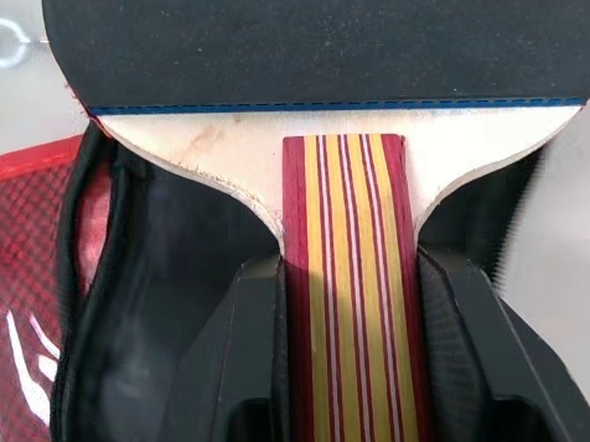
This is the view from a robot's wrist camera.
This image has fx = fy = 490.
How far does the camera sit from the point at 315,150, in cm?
It's 10.3 centimeters away.
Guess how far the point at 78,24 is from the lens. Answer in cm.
About 11.6 centimeters.
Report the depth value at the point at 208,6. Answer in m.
It's roughly 0.115 meters from the lens.
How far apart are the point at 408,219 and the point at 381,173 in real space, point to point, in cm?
Estimated: 1.1 centimeters.
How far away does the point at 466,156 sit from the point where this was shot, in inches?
About 4.2 inches.
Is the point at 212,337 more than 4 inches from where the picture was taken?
No
